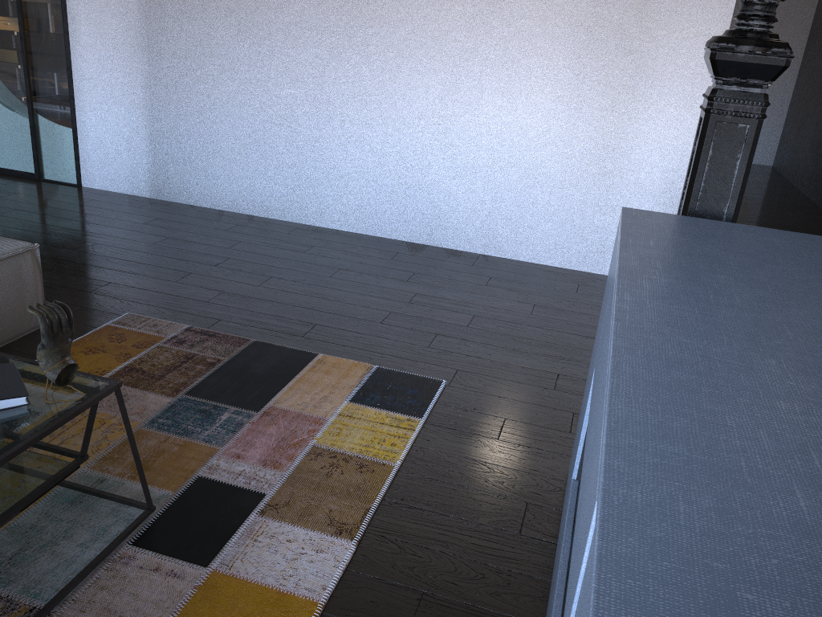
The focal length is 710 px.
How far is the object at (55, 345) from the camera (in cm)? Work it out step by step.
Edges: (48, 301), (63, 386)
True span: about 19.1 cm
Apparent span = sqrt((63 - 48)^2 + (386 - 301)^2) = 86 px
Depth = focal length * true span / apparent span = 710 * 19.1 / 86 = 157.7 cm
